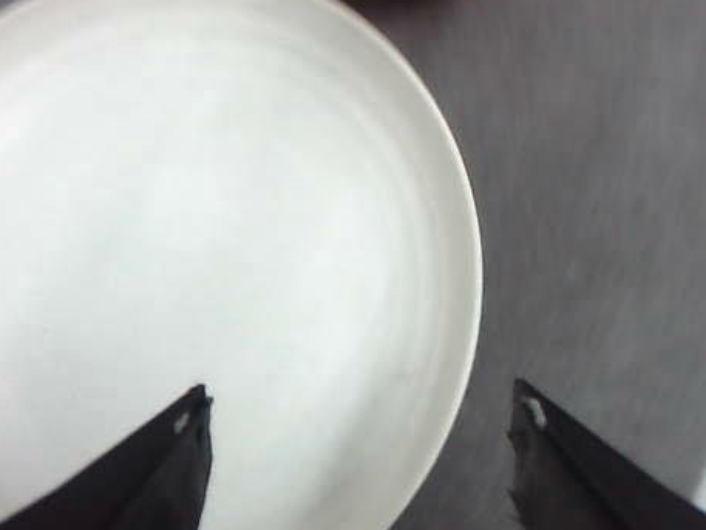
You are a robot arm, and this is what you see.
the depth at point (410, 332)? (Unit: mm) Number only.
212
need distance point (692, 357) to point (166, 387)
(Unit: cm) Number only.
16.0
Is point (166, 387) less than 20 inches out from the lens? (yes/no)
Yes.
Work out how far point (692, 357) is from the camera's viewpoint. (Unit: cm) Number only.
20.7
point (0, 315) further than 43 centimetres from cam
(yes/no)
No.
